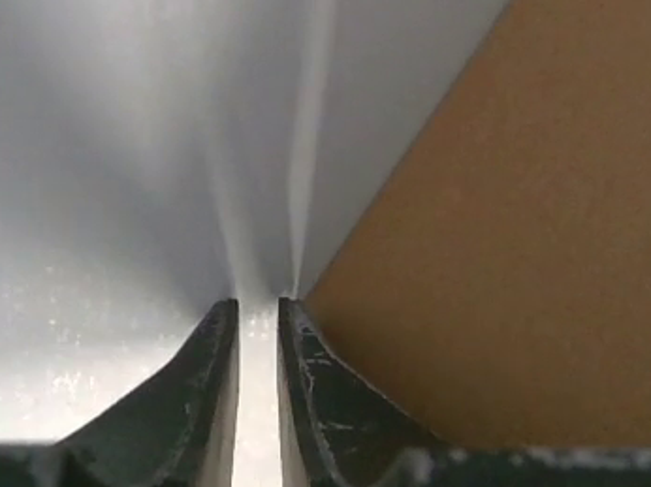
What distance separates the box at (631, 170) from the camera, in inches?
4.0 in

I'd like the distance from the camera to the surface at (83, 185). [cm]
12.0 cm

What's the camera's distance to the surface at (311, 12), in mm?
119 mm

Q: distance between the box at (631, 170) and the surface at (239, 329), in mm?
85 mm

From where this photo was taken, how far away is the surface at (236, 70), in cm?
11.9 cm

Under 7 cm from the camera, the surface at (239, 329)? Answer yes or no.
no

